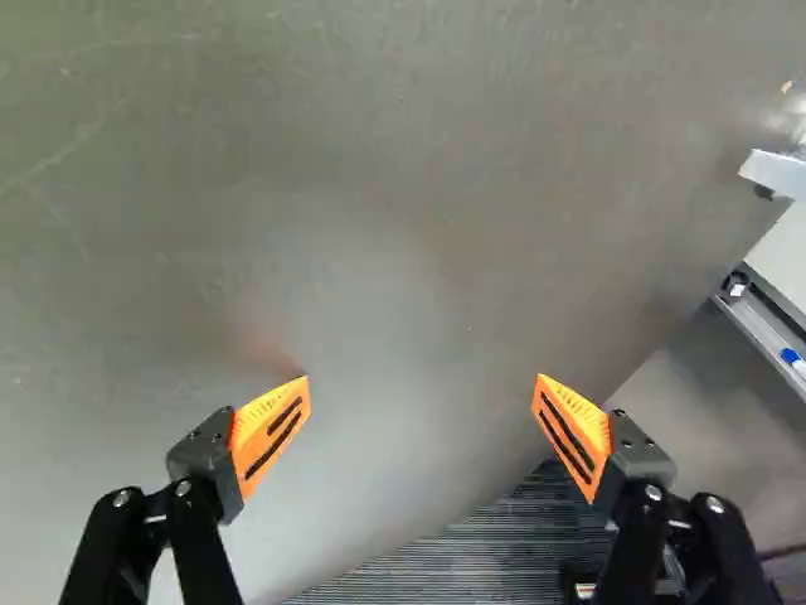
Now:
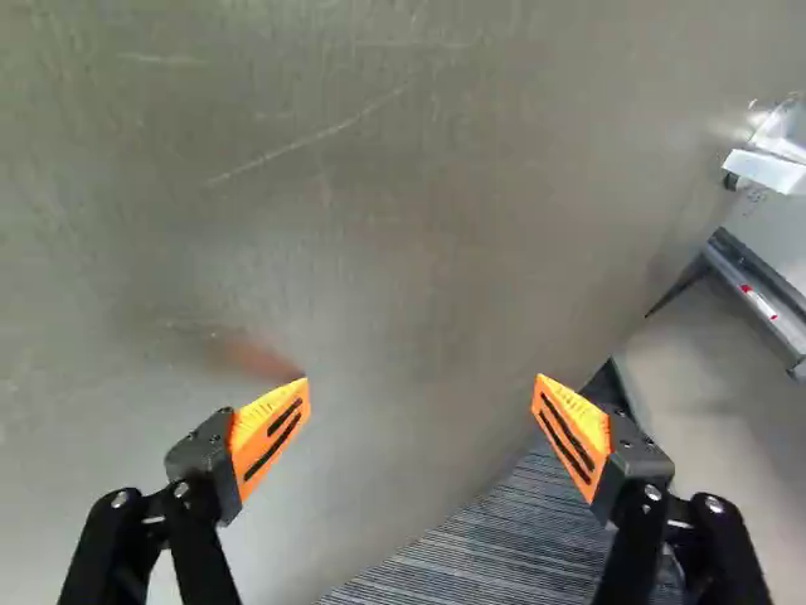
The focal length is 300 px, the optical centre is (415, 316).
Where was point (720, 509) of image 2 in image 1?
on the gripper
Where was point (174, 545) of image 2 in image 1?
on the gripper
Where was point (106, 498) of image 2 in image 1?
on the gripper
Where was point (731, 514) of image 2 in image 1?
on the gripper
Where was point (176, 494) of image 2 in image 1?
on the gripper
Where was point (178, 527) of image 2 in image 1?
on the gripper
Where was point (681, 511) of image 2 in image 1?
on the gripper
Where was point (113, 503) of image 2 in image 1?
on the gripper
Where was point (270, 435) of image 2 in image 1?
on the gripper
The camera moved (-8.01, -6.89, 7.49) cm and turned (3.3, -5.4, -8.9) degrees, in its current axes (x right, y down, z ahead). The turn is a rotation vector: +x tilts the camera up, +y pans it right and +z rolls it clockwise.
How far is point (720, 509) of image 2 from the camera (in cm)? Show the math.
Same point in image 1: it moves with the camera, so can't triangulate
Depth ~ 9.5 cm
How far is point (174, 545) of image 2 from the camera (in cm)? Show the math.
Same point in image 1: it moves with the camera, so can't triangulate
Depth ~ 8.7 cm
